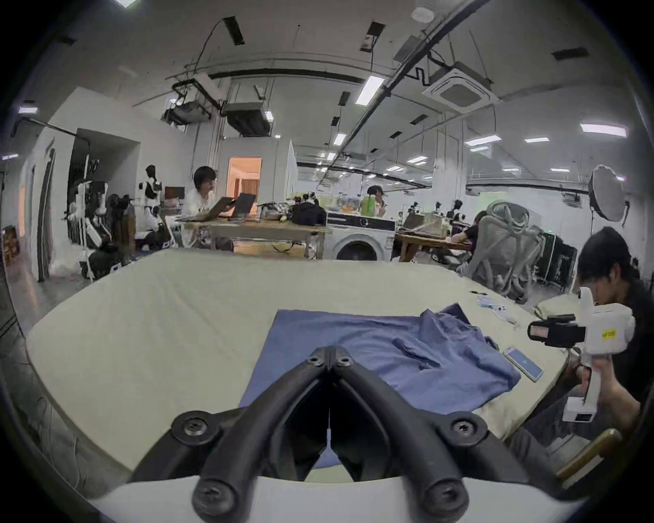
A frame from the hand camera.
- Using depth, how far is the spot at pixel (x=216, y=164) from the spot at pixel (x=273, y=182)? Use feet. Reply in plain English.
- Looks like 6.6 feet.
- Which is the closer of the two, the spot at pixel (x=321, y=278) or the spot at pixel (x=197, y=144)? Reply in plain English.
- The spot at pixel (x=321, y=278) sits closer.
- The spot at pixel (x=240, y=146) from the spot at pixel (x=261, y=359), distance? Use feet. Reply in plain English.
- Looks like 22.3 feet.
